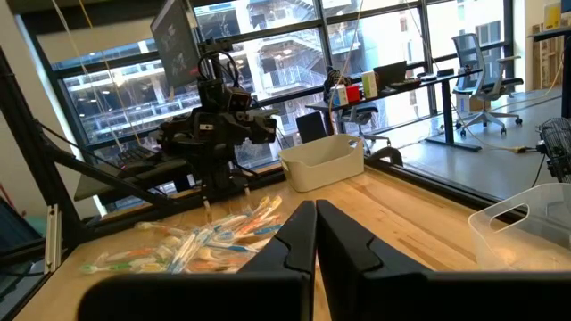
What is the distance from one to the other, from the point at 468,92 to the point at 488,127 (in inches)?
21.67

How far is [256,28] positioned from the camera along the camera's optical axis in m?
3.519

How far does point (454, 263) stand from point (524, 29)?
192.04 inches

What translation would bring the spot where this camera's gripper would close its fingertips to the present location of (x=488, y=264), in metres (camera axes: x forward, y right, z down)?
(0.189, 0.195, 0.090)

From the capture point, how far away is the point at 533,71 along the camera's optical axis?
3847mm

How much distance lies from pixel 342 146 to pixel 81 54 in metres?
3.588

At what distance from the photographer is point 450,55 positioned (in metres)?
3.941

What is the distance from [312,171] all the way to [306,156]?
13.2 cm

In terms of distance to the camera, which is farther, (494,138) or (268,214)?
(494,138)

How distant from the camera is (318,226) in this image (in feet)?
0.278

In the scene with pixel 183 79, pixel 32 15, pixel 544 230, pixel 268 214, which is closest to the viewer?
pixel 544 230

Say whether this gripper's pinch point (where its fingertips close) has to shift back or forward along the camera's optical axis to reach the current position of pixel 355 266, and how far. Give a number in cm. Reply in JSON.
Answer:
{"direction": "back", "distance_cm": 4.9}

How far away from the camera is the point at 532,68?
385.1 cm

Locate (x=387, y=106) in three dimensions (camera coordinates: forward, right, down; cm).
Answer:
(380.1, 127.0, -70.9)

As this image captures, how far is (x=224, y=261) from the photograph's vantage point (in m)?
0.438

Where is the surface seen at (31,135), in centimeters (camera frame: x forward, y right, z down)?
(59.6, -54.1, -5.1)

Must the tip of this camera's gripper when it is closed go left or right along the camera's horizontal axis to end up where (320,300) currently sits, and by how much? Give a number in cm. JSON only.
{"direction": "right", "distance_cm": 2.5}

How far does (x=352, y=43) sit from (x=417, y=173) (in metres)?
3.470

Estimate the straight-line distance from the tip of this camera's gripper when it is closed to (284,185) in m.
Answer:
0.638

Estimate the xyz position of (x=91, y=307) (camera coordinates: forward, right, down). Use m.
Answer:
(0.035, -0.025, 0.018)

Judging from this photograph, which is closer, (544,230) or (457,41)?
(544,230)

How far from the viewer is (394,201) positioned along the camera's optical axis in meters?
0.537

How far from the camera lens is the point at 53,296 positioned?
0.475 m

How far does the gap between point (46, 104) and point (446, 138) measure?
436.4 cm

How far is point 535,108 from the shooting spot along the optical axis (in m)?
3.714

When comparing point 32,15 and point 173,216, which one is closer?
point 173,216

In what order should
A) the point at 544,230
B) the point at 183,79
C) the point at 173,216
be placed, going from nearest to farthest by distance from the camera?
the point at 544,230 < the point at 173,216 < the point at 183,79
